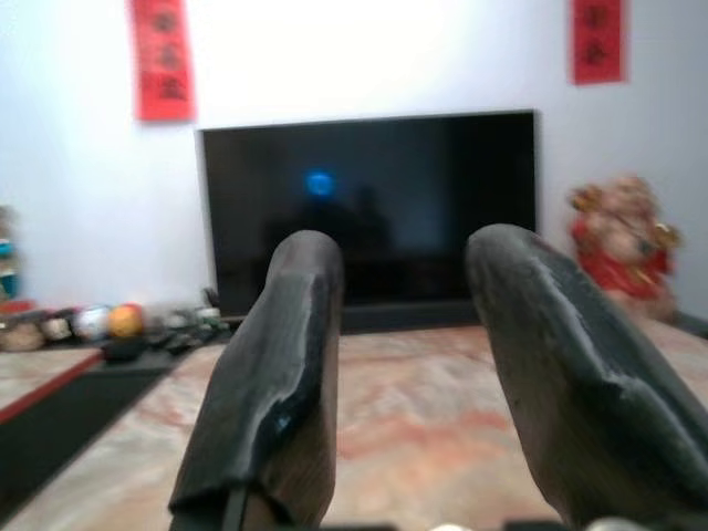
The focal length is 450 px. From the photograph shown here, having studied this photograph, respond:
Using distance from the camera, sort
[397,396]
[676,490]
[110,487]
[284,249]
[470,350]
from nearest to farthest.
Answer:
[676,490]
[284,249]
[110,487]
[397,396]
[470,350]

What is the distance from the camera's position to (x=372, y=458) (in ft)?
1.404

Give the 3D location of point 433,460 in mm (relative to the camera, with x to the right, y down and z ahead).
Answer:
(78, 192, 416)

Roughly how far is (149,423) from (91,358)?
39.5 centimetres

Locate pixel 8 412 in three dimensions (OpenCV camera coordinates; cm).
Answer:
(-49.2, 22.1, 63.0)

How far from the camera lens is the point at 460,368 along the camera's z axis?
62.8 cm

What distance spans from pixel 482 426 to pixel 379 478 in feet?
0.452

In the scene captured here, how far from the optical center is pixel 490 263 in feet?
0.283

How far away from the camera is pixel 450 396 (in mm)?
545

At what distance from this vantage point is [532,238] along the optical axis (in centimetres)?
8.5

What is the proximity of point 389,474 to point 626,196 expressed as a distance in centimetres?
124.9

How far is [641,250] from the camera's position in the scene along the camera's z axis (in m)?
1.269

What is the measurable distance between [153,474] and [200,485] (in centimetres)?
45.2

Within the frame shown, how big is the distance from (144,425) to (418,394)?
33.9 cm

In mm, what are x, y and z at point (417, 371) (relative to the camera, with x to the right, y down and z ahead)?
(96, 163, 636)

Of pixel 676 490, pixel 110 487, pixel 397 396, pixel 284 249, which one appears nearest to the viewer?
pixel 676 490

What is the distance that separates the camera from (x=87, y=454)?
0.476m

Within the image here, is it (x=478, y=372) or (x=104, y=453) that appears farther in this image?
(x=478, y=372)

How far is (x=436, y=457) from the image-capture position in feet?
1.382

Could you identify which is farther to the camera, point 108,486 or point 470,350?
point 470,350

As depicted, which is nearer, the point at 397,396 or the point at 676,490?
the point at 676,490

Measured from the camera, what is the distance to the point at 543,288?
0.069 metres

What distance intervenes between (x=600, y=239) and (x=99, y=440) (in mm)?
1320
